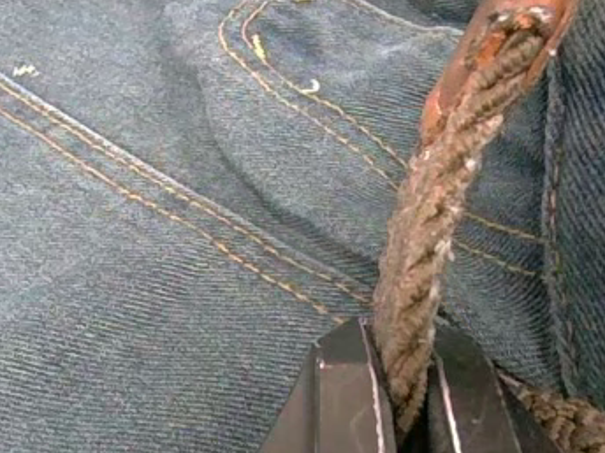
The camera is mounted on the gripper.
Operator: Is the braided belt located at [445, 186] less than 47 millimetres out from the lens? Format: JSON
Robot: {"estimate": false}
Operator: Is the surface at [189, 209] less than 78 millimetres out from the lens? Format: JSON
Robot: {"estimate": false}
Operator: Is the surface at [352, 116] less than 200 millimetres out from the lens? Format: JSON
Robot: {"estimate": true}
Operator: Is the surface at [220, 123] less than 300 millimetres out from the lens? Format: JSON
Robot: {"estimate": true}
